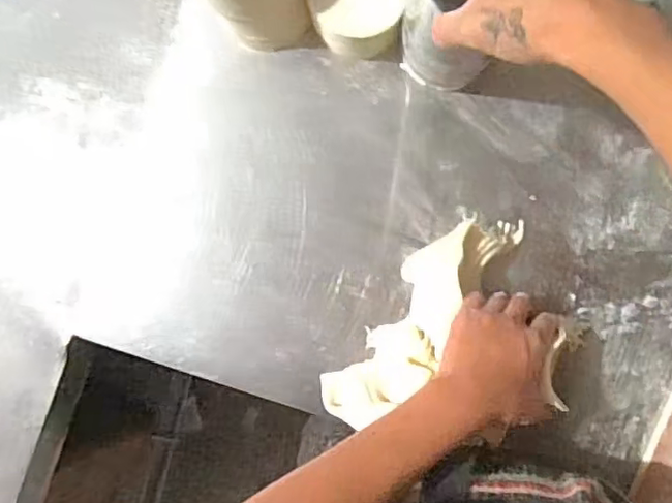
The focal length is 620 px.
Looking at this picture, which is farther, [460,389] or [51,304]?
[51,304]

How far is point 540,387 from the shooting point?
47.9 centimetres

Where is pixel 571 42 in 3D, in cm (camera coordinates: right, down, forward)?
(12.3, -10.8, 30.9)

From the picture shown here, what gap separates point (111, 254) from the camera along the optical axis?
634 mm

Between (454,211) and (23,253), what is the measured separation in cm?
39.9

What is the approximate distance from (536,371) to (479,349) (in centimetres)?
5.3

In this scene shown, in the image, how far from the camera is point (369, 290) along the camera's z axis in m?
0.578

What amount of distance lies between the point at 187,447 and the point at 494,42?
1.119 metres

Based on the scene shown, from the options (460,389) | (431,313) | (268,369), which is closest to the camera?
(460,389)

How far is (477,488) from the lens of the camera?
0.432 metres

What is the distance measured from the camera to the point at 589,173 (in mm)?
555

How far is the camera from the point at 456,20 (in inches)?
13.85

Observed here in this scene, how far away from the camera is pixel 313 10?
1.745 feet

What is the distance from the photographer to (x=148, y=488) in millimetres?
1225

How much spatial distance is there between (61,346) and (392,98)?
1.251ft

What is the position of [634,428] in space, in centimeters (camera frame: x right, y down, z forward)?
(28.4, 16.9, 54.7)

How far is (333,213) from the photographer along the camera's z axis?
58.8 centimetres

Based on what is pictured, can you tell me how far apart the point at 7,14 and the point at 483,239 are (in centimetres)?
47.0

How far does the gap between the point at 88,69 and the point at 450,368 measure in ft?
1.420

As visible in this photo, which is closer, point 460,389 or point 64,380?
point 460,389

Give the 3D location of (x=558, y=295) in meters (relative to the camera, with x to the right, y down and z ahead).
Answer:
(0.210, 0.042, 0.556)

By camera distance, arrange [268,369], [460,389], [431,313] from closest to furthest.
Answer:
[460,389], [431,313], [268,369]

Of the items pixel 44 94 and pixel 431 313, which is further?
pixel 44 94
